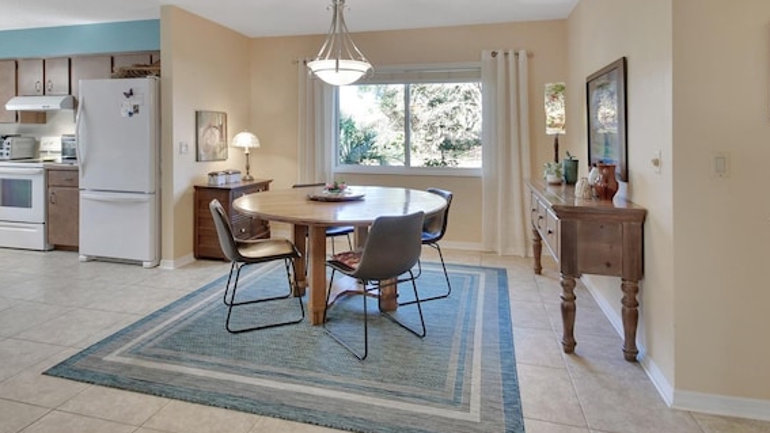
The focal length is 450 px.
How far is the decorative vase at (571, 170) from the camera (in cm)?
359.0
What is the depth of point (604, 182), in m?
2.748
